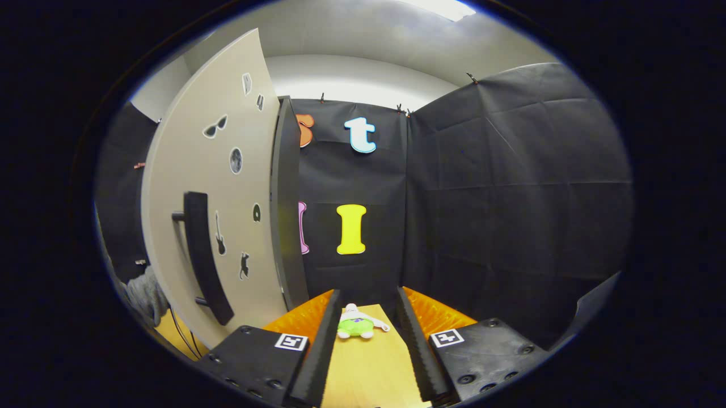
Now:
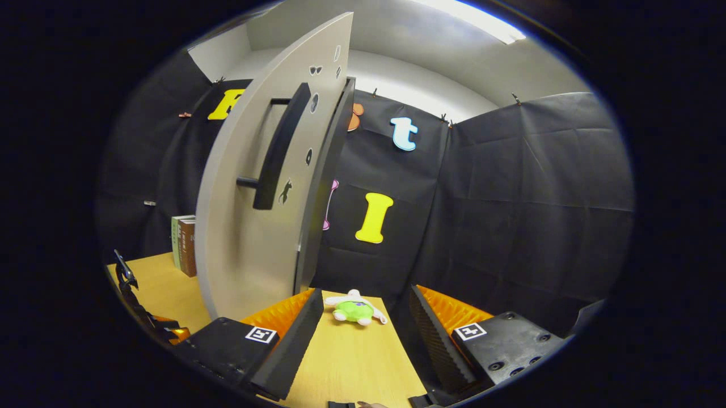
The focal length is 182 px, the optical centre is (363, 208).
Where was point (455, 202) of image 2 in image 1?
[428, 196]
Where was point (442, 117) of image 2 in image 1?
[398, 107]
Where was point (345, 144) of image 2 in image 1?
[301, 161]
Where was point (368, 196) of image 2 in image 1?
[339, 209]
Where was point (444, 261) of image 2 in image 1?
[431, 256]
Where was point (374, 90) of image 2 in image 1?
[321, 96]
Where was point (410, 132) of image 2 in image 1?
[368, 132]
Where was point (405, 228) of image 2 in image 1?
[385, 231]
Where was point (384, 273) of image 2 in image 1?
[377, 278]
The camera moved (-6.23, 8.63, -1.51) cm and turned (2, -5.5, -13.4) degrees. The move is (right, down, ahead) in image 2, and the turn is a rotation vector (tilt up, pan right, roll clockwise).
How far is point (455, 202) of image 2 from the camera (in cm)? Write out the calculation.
Match in image 1: (428, 196)
Lens distortion: too large to triangulate
Depth ≈ 88.8 cm
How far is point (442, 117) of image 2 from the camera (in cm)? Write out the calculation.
Match in image 1: (398, 107)
Lens distortion: too large to triangulate
Depth ≈ 106.7 cm
